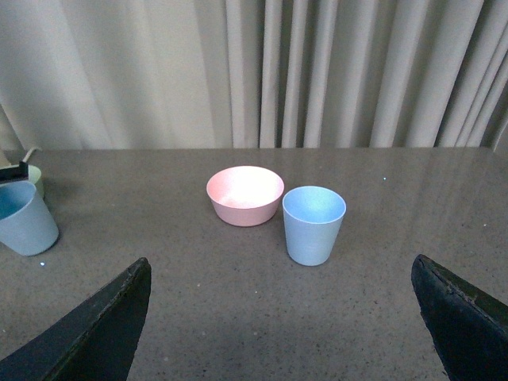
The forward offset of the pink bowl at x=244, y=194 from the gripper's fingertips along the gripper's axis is 39.6 cm.
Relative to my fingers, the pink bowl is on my left.
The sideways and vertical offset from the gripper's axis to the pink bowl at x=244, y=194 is 2.7 cm left and 20.3 cm down.
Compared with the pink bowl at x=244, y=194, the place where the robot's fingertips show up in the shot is lower.
